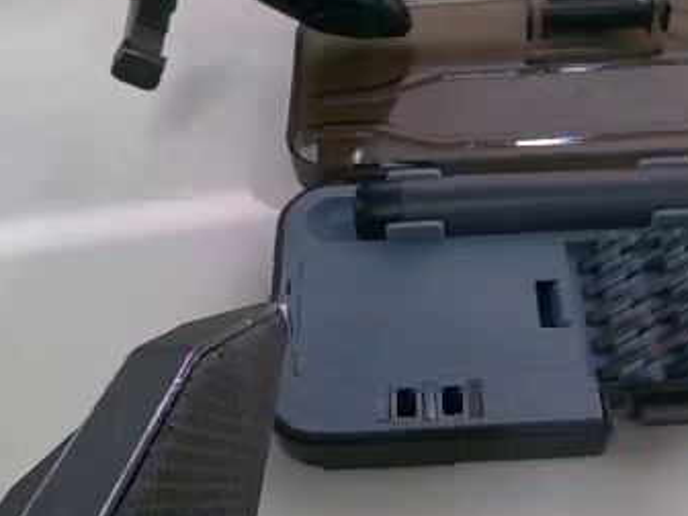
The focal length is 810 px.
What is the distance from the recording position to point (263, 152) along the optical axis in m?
0.269

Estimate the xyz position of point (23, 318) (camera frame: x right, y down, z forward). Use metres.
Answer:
(-0.089, 0.017, 0.237)

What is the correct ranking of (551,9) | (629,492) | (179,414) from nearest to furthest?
(179,414), (629,492), (551,9)

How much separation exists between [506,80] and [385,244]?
0.081 m

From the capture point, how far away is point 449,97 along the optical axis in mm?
258

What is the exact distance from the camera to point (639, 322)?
0.626 feet

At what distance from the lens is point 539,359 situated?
0.189 meters

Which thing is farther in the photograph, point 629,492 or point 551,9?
point 551,9

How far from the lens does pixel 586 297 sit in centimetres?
19.8

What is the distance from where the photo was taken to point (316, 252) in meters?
0.220

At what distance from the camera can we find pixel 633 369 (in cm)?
18.3

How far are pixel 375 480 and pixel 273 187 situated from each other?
10.5cm

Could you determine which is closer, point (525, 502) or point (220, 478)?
point (220, 478)

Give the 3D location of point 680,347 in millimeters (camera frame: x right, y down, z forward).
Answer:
(80, 21, 184)

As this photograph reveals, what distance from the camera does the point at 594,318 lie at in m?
0.194

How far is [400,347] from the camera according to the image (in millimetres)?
197

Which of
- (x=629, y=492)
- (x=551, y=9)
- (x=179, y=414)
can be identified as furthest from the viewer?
(x=551, y=9)

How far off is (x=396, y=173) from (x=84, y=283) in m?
0.096

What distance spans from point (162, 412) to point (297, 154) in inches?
7.24

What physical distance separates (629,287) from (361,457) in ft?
0.259

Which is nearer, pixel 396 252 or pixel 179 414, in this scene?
pixel 179 414

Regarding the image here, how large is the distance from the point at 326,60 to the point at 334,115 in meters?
0.027

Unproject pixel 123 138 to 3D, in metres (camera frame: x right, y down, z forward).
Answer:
(-0.072, -0.039, 0.281)
